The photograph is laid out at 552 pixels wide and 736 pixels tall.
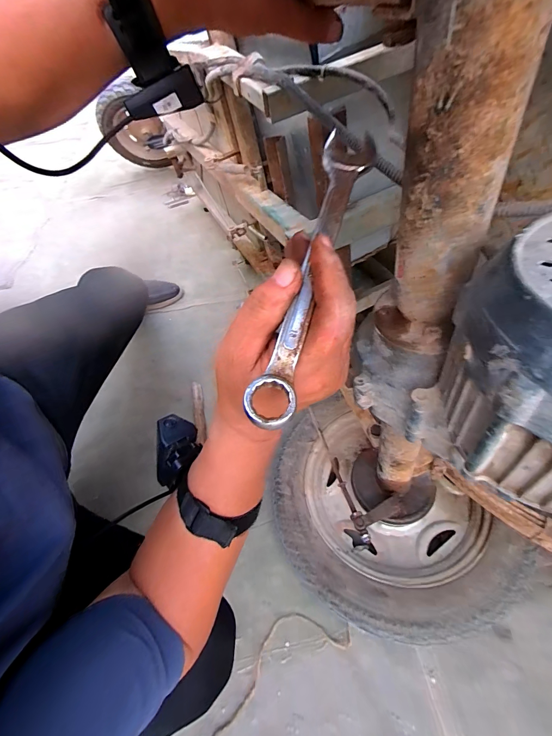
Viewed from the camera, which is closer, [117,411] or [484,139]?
[484,139]

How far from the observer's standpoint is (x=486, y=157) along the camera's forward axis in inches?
6.60

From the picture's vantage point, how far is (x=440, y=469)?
0.525 m

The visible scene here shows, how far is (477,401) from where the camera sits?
0.602 ft

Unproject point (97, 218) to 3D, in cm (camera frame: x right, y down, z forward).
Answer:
(-76.7, -64.4, 138.1)

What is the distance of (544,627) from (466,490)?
0.295 meters

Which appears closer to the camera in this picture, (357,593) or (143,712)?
(143,712)

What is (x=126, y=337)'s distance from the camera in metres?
0.604

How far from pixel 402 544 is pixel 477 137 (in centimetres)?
59.7

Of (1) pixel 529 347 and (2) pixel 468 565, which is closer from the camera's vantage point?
(1) pixel 529 347

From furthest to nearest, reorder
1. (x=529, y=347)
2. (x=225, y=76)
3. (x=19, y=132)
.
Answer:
(x=225, y=76) → (x=19, y=132) → (x=529, y=347)

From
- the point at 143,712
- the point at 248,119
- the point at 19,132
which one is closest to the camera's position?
the point at 143,712

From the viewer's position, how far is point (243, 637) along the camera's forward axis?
52.1cm

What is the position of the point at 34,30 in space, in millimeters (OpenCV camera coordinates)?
(-173, -241, 230)

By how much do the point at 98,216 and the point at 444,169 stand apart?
1591mm

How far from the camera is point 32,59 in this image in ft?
0.784

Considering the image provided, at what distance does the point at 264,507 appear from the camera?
0.602 meters

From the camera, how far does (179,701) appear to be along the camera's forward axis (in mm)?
300

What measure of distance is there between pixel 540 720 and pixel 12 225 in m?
2.030

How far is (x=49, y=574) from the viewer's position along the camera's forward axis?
23.8 cm

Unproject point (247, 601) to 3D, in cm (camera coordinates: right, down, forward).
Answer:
(-4.9, 39.8, 55.0)

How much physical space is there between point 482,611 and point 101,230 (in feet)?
5.244

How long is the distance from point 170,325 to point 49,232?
0.780 meters
